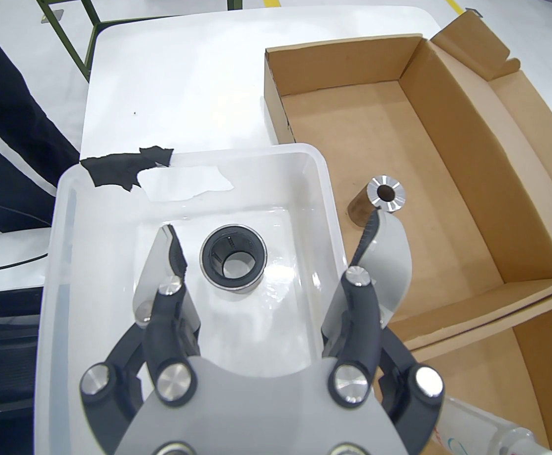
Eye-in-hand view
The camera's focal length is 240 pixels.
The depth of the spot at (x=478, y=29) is 27 centimeters.
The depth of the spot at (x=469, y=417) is 16 centimeters.
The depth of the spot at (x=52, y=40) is 115 centimeters.
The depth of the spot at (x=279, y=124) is 26 centimeters.
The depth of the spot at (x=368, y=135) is 30 centimeters.
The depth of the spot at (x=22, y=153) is 55 centimeters.
